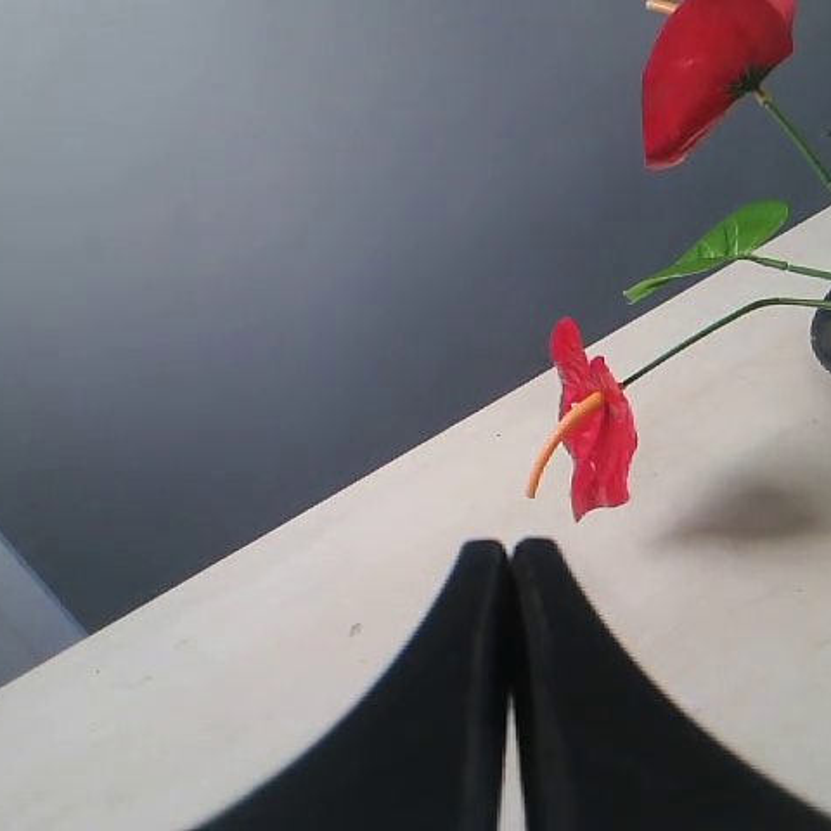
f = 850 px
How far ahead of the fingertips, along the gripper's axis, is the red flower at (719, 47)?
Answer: 29.8 centimeters
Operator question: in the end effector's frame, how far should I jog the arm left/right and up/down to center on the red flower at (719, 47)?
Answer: right by 9.4 centimeters, up by 7.5 centimeters
